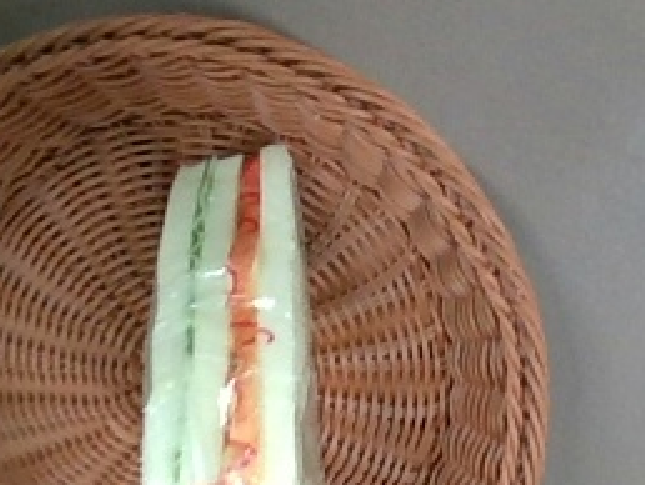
the sandwich at [233, 348] depth value (cm): 32.4
point [606, 306] depth (from camera) (cm): 40.3
distance point [88, 191] to the sandwich at [233, 348] (cm): 12.3
dist point [278, 198] to point [153, 3] (cm): 11.3
camera depth of point [153, 3] (cm): 41.1
estimated 3D distance, point [486, 161] to point [6, 298] (cm): 21.1
point [88, 191] depth estimate (cm): 41.2
point [486, 161] depth (cm): 40.1
